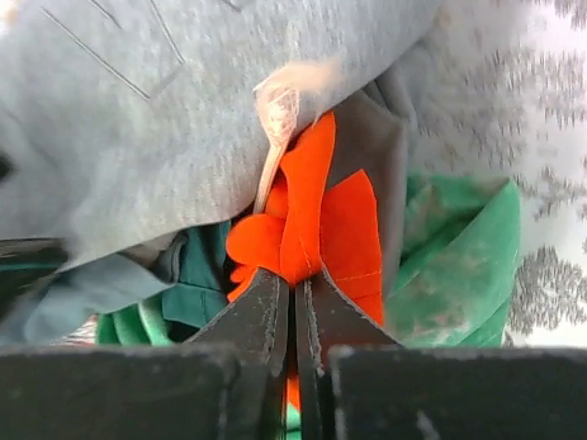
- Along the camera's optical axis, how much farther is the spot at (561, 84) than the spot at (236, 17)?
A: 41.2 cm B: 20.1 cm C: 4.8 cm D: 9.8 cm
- D: 9.8 cm
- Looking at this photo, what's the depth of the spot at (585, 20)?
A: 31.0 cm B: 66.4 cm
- A: 31.0 cm
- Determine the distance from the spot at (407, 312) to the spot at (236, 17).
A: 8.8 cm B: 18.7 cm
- B: 18.7 cm
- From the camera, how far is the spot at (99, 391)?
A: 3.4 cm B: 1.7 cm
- A: 3.4 cm
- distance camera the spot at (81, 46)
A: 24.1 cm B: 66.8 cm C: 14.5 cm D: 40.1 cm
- A: 24.1 cm
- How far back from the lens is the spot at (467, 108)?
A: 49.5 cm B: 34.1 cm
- B: 34.1 cm
